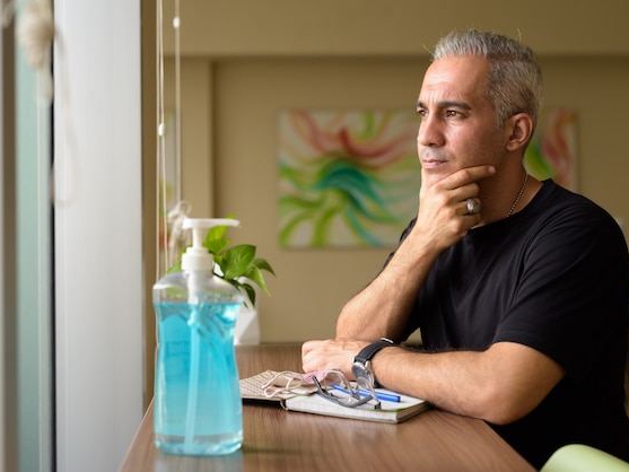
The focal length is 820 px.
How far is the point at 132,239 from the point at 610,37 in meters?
4.81

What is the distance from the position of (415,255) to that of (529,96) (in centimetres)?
44

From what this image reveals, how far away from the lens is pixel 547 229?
5.14 ft

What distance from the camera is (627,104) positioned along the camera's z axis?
249 inches

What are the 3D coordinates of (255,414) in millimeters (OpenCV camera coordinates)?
(-92, 280, 1277)

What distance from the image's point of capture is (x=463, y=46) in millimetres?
1747

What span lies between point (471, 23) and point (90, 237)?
14.9 ft

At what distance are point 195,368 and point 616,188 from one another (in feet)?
19.4

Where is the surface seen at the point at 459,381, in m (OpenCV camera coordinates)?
(0.23, 0.23, 1.32)

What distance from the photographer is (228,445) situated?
3.36 feet

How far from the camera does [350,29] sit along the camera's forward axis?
5.83m

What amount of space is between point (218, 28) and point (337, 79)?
0.98 metres

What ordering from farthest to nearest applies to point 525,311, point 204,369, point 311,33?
point 311,33
point 525,311
point 204,369

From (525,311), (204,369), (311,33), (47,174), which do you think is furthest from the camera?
(311,33)

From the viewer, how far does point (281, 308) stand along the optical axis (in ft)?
20.3

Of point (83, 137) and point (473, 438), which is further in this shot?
point (83, 137)

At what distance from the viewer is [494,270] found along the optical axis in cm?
165

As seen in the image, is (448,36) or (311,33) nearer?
(448,36)

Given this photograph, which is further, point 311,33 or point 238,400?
point 311,33

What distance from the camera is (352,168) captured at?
6.23 meters

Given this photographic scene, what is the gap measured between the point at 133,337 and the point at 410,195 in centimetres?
432

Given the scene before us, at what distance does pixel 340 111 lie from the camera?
619 centimetres

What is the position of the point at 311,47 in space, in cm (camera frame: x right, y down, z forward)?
(-2, -134, 583)
